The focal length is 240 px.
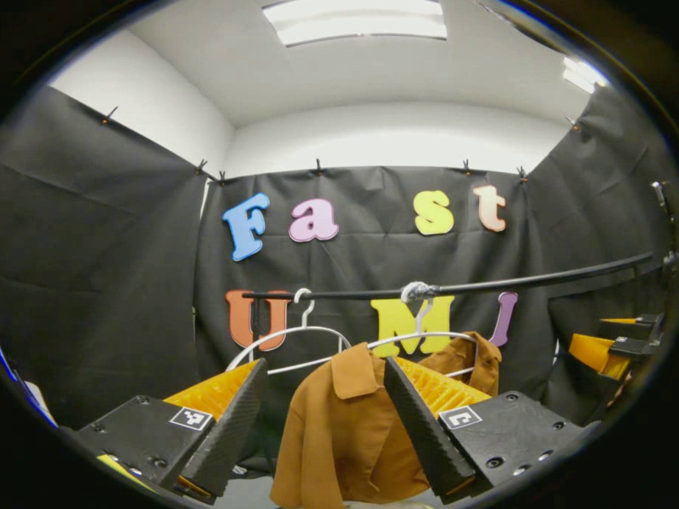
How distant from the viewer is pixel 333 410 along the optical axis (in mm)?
244

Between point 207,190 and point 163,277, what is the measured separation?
1.911ft

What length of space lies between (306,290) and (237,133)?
2319 mm

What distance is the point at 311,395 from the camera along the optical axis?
0.258 m

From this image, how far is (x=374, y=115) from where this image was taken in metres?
1.674

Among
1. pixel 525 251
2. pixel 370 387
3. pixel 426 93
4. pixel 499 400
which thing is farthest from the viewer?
pixel 426 93

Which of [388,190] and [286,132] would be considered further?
[286,132]

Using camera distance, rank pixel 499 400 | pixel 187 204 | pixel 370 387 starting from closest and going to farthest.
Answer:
pixel 499 400
pixel 370 387
pixel 187 204

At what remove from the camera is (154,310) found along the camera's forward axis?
67.0 cm

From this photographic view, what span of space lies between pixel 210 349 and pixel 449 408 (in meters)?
1.068

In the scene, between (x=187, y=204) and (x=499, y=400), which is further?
(x=187, y=204)

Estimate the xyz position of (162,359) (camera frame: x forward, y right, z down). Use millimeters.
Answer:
(627, -675, 451)

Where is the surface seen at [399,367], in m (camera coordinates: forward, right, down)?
(0.129, 0.038, 0.079)

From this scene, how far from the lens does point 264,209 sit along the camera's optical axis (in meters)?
1.005

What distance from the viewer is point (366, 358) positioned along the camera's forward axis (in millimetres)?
281

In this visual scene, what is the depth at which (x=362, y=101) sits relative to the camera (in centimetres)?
175.3

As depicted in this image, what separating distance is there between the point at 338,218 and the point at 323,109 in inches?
64.45

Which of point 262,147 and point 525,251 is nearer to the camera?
point 525,251

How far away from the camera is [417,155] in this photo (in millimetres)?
1432

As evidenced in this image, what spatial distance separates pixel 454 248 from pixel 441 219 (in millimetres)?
146

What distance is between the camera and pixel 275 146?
5.710 feet

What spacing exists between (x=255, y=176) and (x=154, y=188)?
0.520 meters

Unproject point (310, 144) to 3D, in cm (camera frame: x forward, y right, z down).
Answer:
(166.6, -22.0, -97.5)
